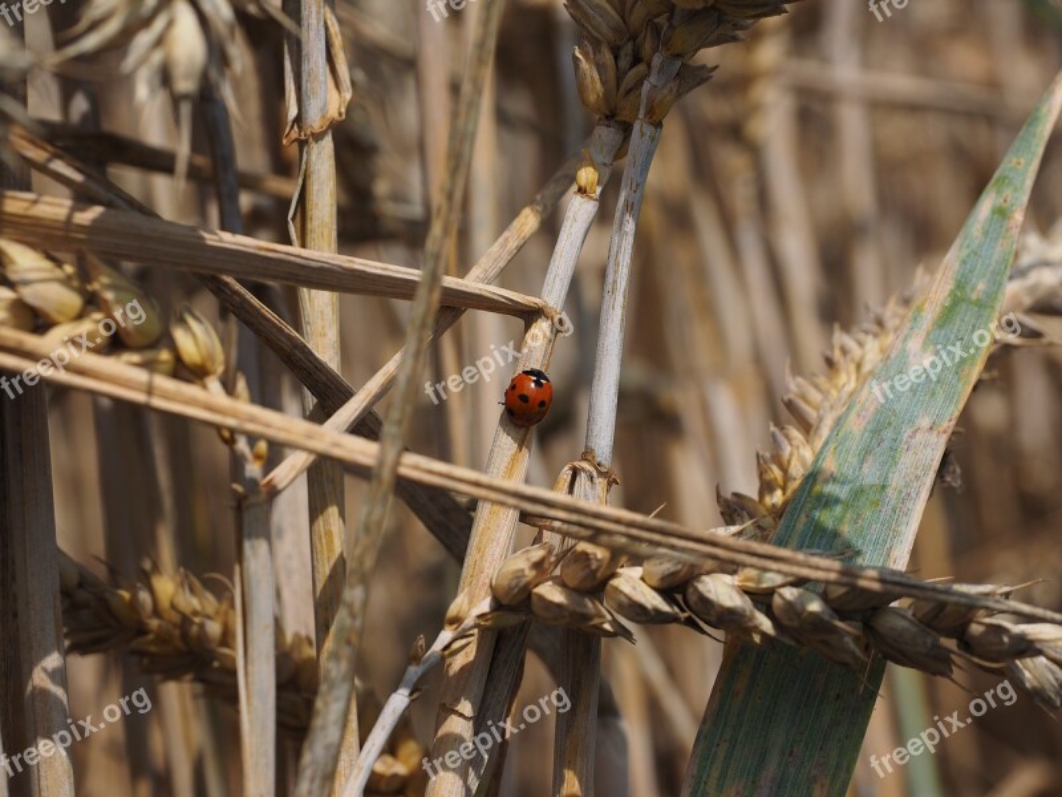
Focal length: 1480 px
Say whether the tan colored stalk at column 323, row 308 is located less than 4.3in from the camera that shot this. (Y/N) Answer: N.
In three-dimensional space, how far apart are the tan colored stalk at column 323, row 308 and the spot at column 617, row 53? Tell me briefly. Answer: Roughly 2.1in.
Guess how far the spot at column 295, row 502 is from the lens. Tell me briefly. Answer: About 9.2in.
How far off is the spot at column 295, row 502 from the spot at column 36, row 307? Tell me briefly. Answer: Looks like 2.7in.
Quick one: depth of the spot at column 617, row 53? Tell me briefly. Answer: 7.6in from the camera.
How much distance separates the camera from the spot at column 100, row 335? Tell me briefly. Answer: About 6.9in from the camera.
